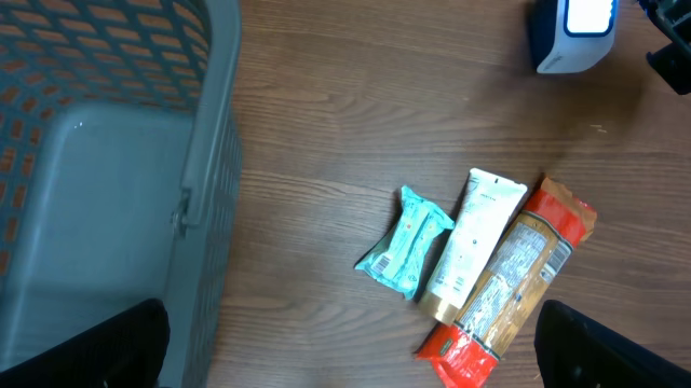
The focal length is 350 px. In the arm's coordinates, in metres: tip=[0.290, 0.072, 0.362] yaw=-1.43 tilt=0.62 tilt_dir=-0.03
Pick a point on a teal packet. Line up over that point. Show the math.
Teal packet: pixel (392, 263)
Going straight down, the gripper lands at: (313, 262)
Gap right in the image ≈ 0.097 m
Gap up in the image ≈ 0.000 m
Image right, in the arm's axes = (cos(yaw), sin(yaw)) = (cos(-1.43), sin(-1.43)) = (0.140, -0.990)
Image up, in the arm's axes = (-sin(yaw), cos(yaw)) = (0.990, 0.140)
Move = gap right × image right + gap up × image up = 0.097 × (0.140, -0.990) + 0.000 × (0.990, 0.140) = (0.014, -0.096) m
Target = tip + move = (0.290, 0.072) + (0.014, -0.096) = (0.304, -0.024) m
Distance to move = √(0.014² + (-0.096)²) = 0.097 m
Lined up to begin with (within 0.02 m)? 0.097 ≥ 0.02, so no
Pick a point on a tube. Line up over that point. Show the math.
Tube: pixel (495, 193)
Going straight down, the gripper lands at: (313, 262)
Gap right in the image ≈ 0.237 m
Gap up in the image ≈ 0.093 m
Image right, in the arm's axes = (cos(yaw), sin(yaw)) = (cos(-1.43), sin(-1.43)) = (0.140, -0.990)
Image up, in the arm's axes = (-sin(yaw), cos(yaw)) = (0.990, 0.140)
Move = gap right × image right + gap up × image up = 0.237 × (0.140, -0.990) + 0.093 × (0.990, 0.140) = (0.125, -0.222) m
Target = tip + move = (0.290, 0.072) + (0.125, -0.222) = (0.415, -0.150) m
Distance to move = √(0.125² + (-0.222)²) = 0.255 m
Lined up to begin with (within 0.02 m)? 0.255 ≥ 0.02, so no
